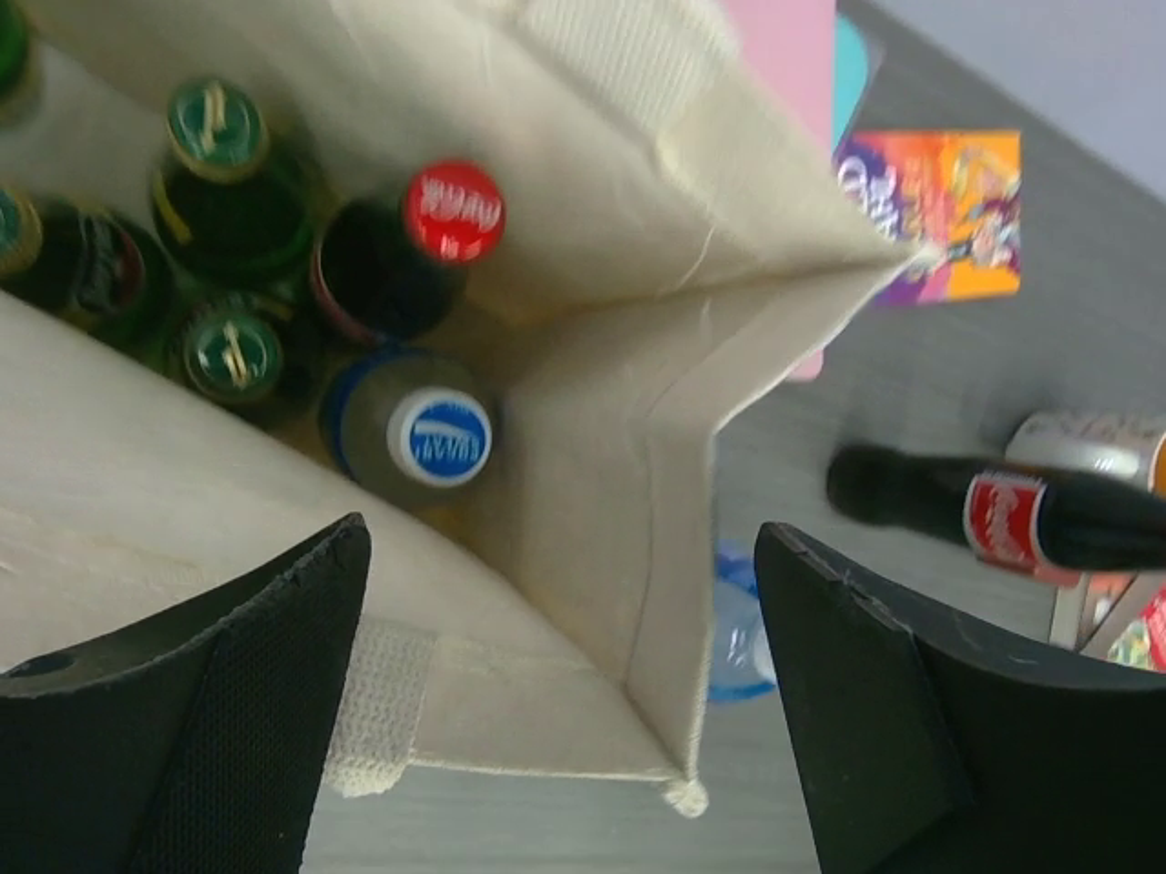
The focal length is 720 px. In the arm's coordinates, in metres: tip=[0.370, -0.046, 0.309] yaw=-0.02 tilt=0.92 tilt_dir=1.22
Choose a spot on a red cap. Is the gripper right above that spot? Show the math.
Red cap: at (456, 208)
Spot straight below the gripper: (463, 490)
Error right in the picture ≈ -0.012 m
Error up in the picture ≈ 0.077 m
Picture right, in the arm's axes = (cos(yaw), sin(yaw)) = (cos(-0.02), sin(-0.02)) = (1.000, -0.020)
Picture up, in the arm's axes = (-sin(yaw), cos(yaw)) = (0.020, 1.000)
Move = error right · picture right + error up · picture up = -0.012 · (1.000, -0.020) + 0.077 · (0.020, 1.000) = (-0.010, 0.077) m
Target = tip + move = (0.370, -0.046) + (-0.010, 0.077) = (0.360, 0.031) m
Distance to move = √((-0.010)² + 0.077²) = 0.078 m
Lined up (within 0.02 m)? 0.078 ≥ 0.02, so no
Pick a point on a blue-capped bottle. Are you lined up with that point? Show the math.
Blue-capped bottle: at (407, 417)
Spot straight below the gripper: (463, 490)
Error right in the picture ≈ -0.017 m
Error up in the picture ≈ 0.023 m
Picture right, in the arm's axes = (cos(yaw), sin(yaw)) = (cos(-0.02), sin(-0.02)) = (1.000, -0.020)
Picture up, in the arm's axes = (-sin(yaw), cos(yaw)) = (0.020, 1.000)
Move = error right · picture right + error up · picture up = -0.017 · (1.000, -0.020) + 0.023 · (0.020, 1.000) = (-0.017, 0.023) m
Target = tip + move = (0.370, -0.046) + (-0.017, 0.023) = (0.353, -0.023) m
Distance to move = √((-0.017)² + 0.023²) = 0.029 m
Lined up (within 0.02 m)? 0.029 ≥ 0.02, so no
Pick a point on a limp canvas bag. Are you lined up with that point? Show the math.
Limp canvas bag: at (685, 254)
Spot straight below the gripper: (463, 490)
Error right in the picture ≈ 0.050 m
Error up in the picture ≈ 0.068 m
Picture right, in the arm's axes = (cos(yaw), sin(yaw)) = (cos(-0.02), sin(-0.02)) = (1.000, -0.020)
Picture up, in the arm's axes = (-sin(yaw), cos(yaw)) = (0.020, 1.000)
Move = error right · picture right + error up · picture up = 0.050 · (1.000, -0.020) + 0.068 · (0.020, 1.000) = (0.051, 0.067) m
Target = tip + move = (0.370, -0.046) + (0.051, 0.067) = (0.421, 0.021) m
Distance to move = √(0.051² + 0.067²) = 0.084 m
Lined up (within 0.02 m)? 0.084 ≥ 0.02, so no
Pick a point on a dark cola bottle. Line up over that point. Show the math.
Dark cola bottle: at (1026, 518)
Spot straight below the gripper: (463, 490)
Error right in the picture ≈ 0.337 m
Error up in the picture ≈ -0.034 m
Picture right, in the arm's axes = (cos(yaw), sin(yaw)) = (cos(-0.02), sin(-0.02)) = (1.000, -0.020)
Picture up, in the arm's axes = (-sin(yaw), cos(yaw)) = (0.020, 1.000)
Move = error right · picture right + error up · picture up = 0.337 · (1.000, -0.020) + (-0.034) · (0.020, 1.000) = (0.336, -0.041) m
Target = tip + move = (0.370, -0.046) + (0.336, -0.041) = (0.706, -0.087) m
Distance to move = √(0.336² + (-0.041)²) = 0.338 m
Lined up to begin with (within 0.02 m)? 0.338 ≥ 0.02, so no
